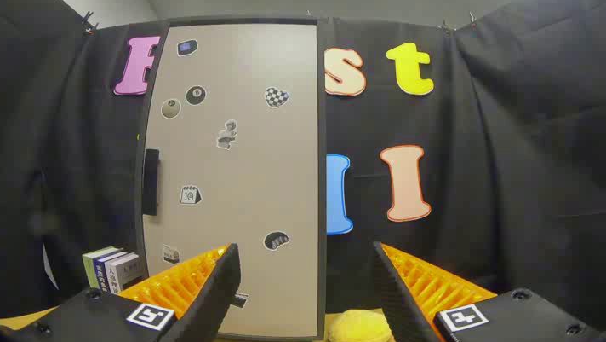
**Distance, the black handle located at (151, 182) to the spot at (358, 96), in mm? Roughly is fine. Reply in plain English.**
The segment joining the black handle located at (151, 182) and the spot at (358, 96) has a length of 851 mm.

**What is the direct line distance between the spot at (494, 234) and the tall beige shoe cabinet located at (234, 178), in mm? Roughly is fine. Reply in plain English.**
The distance separating the spot at (494, 234) and the tall beige shoe cabinet located at (234, 178) is roughly 863 mm.

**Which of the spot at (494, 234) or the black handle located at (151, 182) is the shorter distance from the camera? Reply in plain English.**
When the spot at (494, 234) and the black handle located at (151, 182) are compared by distance to the camera, the closer is the black handle located at (151, 182).

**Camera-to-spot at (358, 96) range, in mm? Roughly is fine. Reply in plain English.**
From where the picture was taken, the spot at (358, 96) is about 1056 mm away.

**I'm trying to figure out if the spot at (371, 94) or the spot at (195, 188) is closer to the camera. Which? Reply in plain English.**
Between the spot at (371, 94) and the spot at (195, 188), the lens is nearest to the spot at (195, 188).

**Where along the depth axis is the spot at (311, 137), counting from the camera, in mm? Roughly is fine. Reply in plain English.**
The spot at (311, 137) has a depth from the camera of 526 mm.

